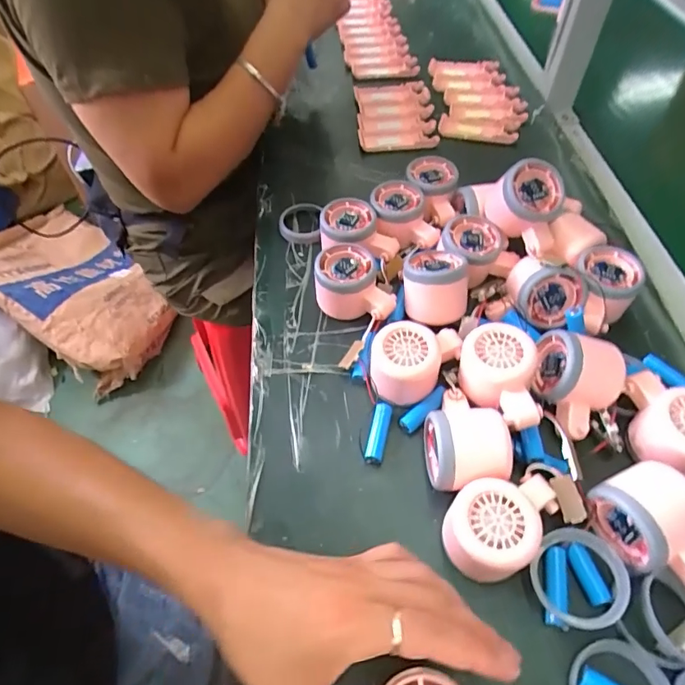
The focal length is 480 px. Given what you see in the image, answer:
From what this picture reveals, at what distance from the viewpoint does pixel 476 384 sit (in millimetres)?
369

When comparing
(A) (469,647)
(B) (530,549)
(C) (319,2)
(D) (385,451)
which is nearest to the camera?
(A) (469,647)

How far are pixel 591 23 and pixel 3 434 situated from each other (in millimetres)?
727

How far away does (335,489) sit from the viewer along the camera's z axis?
1.258ft

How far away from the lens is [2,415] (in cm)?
33.2

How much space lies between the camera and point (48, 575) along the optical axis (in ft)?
1.252

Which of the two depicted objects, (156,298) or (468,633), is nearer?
(468,633)

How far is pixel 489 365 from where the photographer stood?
1.195ft

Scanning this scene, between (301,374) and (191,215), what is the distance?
358 millimetres

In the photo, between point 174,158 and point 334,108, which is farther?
point 334,108

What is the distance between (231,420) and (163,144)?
2.715 feet

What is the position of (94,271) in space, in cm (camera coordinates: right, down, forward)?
(-68.2, -19.6, 130.9)

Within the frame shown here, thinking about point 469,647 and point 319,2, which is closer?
point 469,647

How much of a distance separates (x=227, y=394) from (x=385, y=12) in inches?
33.82

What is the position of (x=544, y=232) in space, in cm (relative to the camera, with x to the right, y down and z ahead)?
(19.0, -10.3, 44.8)

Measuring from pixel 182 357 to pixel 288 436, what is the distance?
97.7 centimetres

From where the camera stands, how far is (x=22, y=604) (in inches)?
13.26

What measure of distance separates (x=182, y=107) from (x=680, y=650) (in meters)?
0.557

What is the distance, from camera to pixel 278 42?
494 millimetres

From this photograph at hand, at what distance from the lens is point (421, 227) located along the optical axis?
1.604ft

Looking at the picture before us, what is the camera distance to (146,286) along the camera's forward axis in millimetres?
1252

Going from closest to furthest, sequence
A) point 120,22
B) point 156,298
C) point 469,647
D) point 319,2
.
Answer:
point 469,647, point 319,2, point 120,22, point 156,298

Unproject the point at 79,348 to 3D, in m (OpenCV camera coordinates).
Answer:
(-0.640, 0.015, 1.155)
